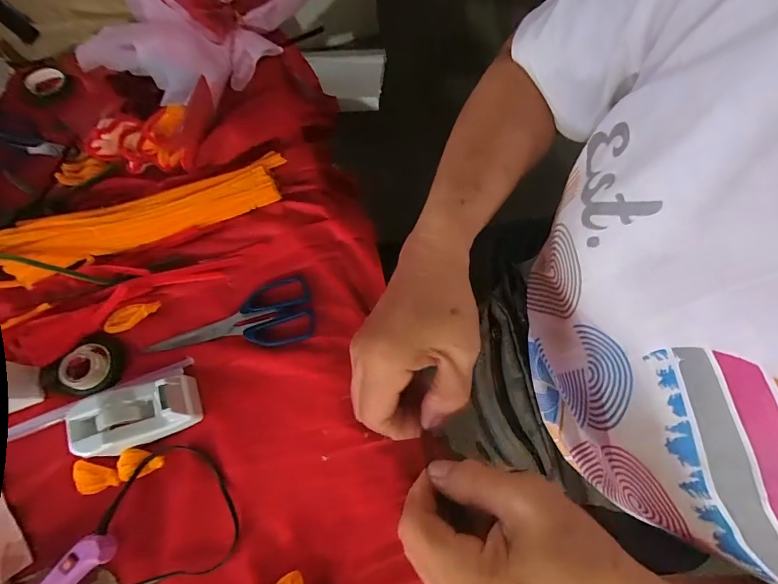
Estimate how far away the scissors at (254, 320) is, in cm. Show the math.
Edge pixels: (144, 352), (307, 281)
True span across the view ≈ 19.3 cm
Span in pixels = √((307 - 144)² + (352 - 281)²) = 178 px
Focal length ≈ 400 px
Distance from the camera = focal length × true span / span in pixels = 400 × 19.3 / 178 = 43.4 cm
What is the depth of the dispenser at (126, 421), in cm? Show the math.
Edge pixels: (66, 439), (199, 395)
True span across the view ≈ 13.4 cm
Span in pixels = √((199 - 66)² + (439 - 395)²) = 140 px
Distance from the camera = focal length × true span / span in pixels = 400 × 13.4 / 140 = 38.3 cm
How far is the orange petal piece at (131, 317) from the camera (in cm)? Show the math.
Edge pixels: (108, 333), (156, 300)
True span across the view ≈ 6.3 cm
Span in pixels = √((156 - 108)² + (333 - 300)²) = 58 px
Distance from the camera = focal length × true span / span in pixels = 400 × 6.3 / 58 = 43.4 cm
